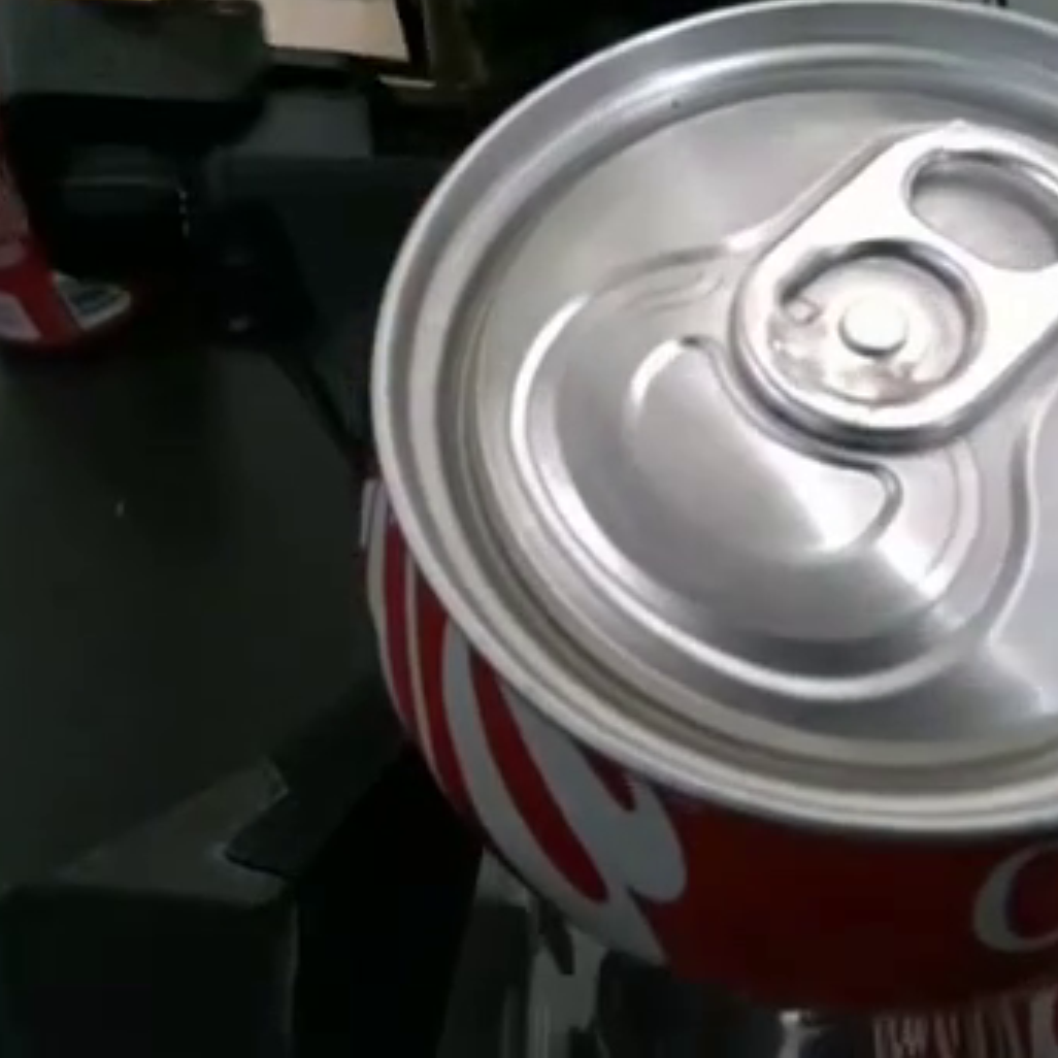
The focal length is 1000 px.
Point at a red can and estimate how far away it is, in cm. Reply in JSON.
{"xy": [898, 533], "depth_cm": 6.2}
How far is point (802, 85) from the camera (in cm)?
8.0
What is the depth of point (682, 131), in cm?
7.8
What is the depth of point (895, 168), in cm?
7.1
